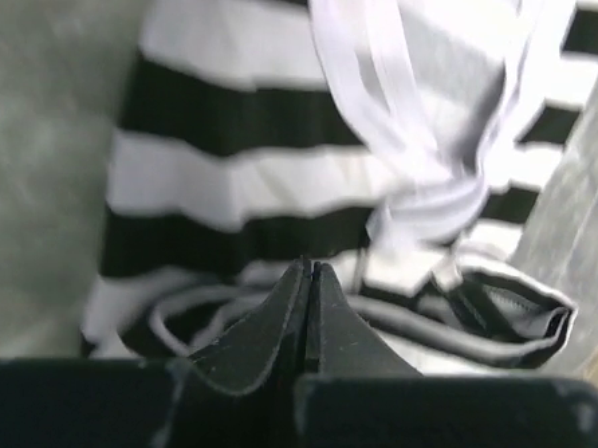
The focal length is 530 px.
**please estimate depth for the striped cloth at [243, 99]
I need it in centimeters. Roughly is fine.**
About 14 centimetres.

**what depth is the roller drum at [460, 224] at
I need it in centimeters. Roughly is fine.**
No roller drum in this image.

